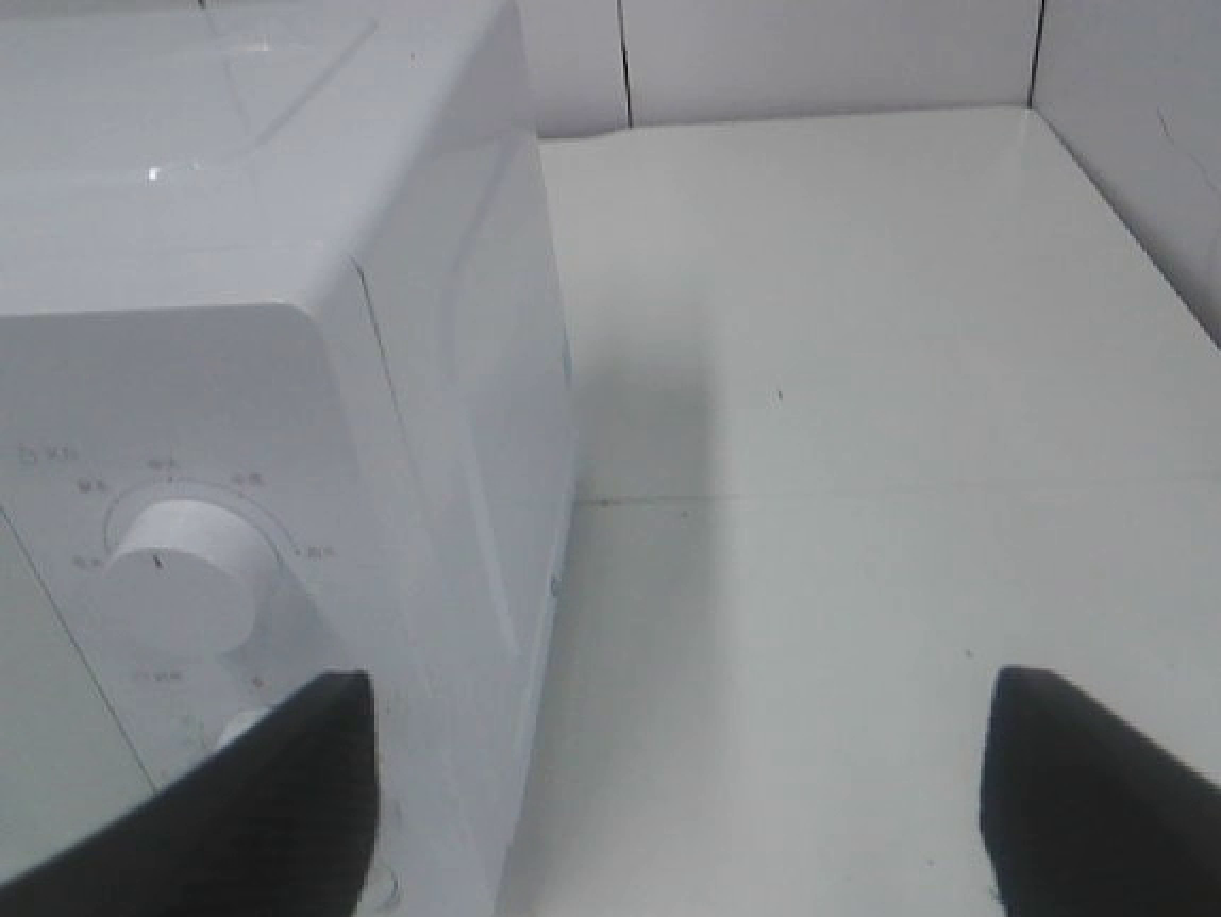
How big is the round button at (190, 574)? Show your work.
True size ≈ 4.0 cm
Opposite edges: (157, 649), (220, 507)
Size in pixels = √((220 - 157)² + (649 - 507)²) = 155 px
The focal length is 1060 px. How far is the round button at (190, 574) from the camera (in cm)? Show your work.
Distance = focal length · true size / size in pixels = 1060 · 4.0 / 155 = 27.4 cm
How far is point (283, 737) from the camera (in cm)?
9.8
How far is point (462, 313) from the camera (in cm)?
35.5
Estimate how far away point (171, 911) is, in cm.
7.4
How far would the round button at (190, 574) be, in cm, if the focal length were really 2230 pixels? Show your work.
Distance = focal length · true size / size in pixels = 2230 · 4.0 / 155 = 57.5 cm
